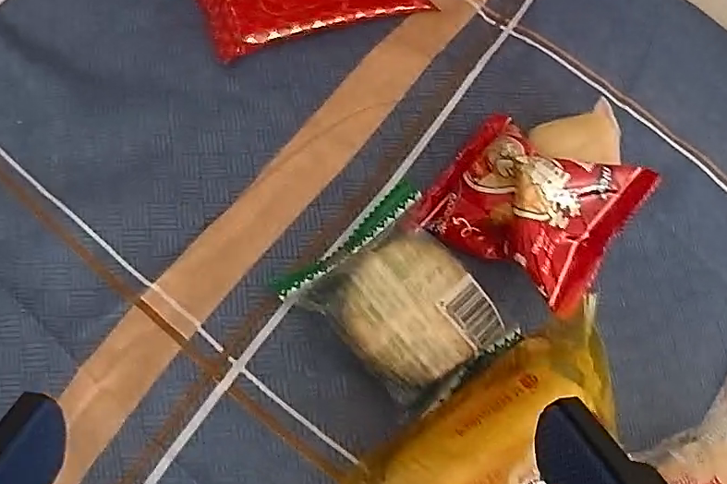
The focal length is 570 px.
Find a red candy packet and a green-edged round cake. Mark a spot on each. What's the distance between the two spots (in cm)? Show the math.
Red candy packet: at (536, 211), depth ≈ 19.0 cm
Green-edged round cake: at (406, 312), depth ≈ 19.2 cm
Offset across the image ≈ 5.9 cm
Depth offset = 19.2 − 19.0 = 0.2 cm
Total distance = √(offset across the image² + depth offset²) = √(5.9² + 0.2²) = 5.9 cm
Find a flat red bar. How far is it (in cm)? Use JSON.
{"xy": [309, 7], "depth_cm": 26.6}
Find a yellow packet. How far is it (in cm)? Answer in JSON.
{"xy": [480, 469], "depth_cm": 14.5}
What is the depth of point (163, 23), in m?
0.268
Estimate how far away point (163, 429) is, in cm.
18.9
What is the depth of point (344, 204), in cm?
23.1
